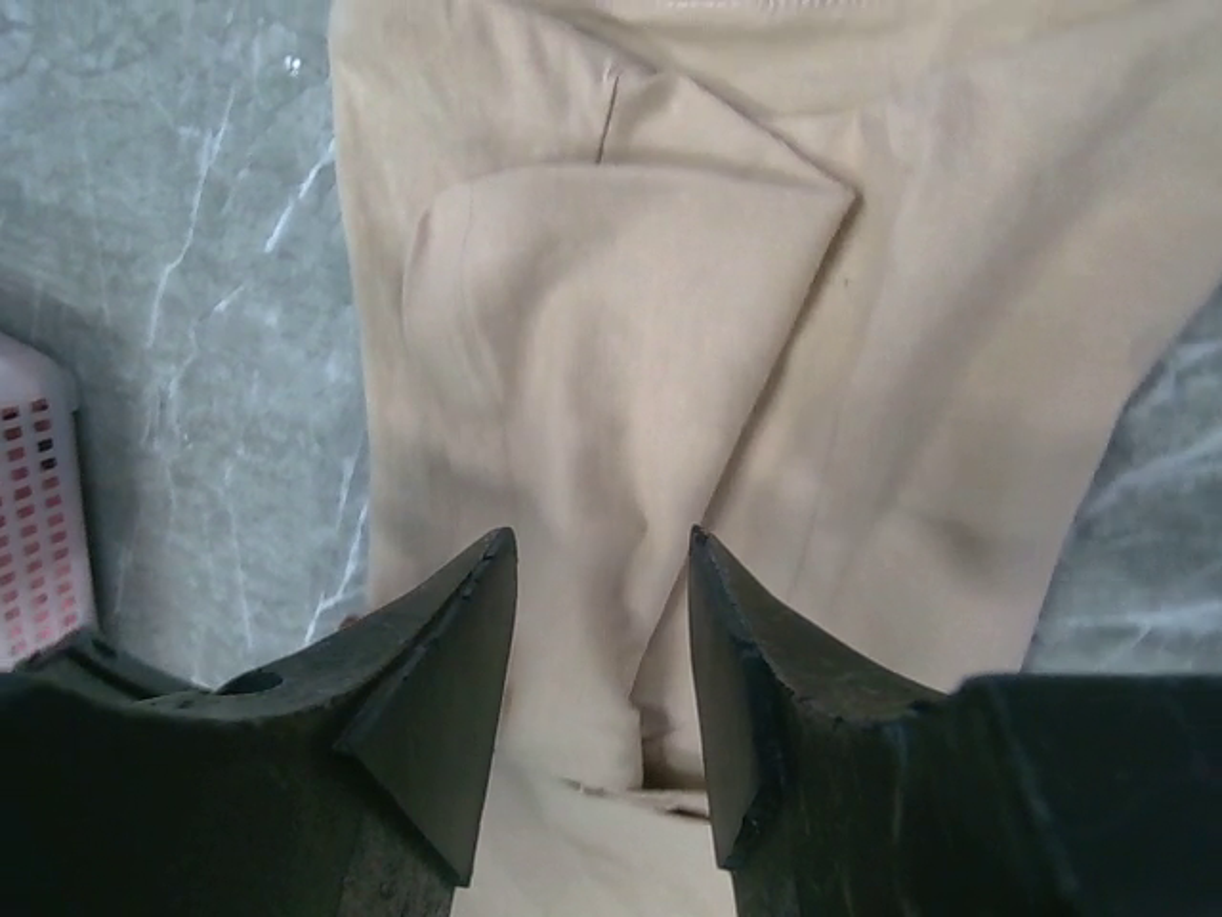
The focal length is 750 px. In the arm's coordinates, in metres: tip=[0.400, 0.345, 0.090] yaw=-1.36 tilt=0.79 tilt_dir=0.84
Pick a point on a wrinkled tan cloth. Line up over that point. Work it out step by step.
Wrinkled tan cloth: at (821, 277)
Going straight down, the gripper lands at: (742, 463)
Error right in the image ≈ 0.020 m
Error up in the image ≈ 0.050 m
Image right, in the arm's axes = (cos(yaw), sin(yaw)) = (cos(-1.36), sin(-1.36)) = (0.209, -0.978)
Image up, in the arm's axes = (-sin(yaw), cos(yaw)) = (0.978, 0.209)
Move = error right · image right + error up · image up = 0.020 · (0.209, -0.978) + 0.050 · (0.978, 0.209) = (0.053, -0.009) m
Goal = tip + move = (0.400, 0.345) + (0.053, -0.009) = (0.453, 0.336) m
Distance to move = √(0.053² + (-0.009)²) = 0.054 m
Lined up to begin with (within 0.02 m)? 0.054 ≥ 0.02, so no
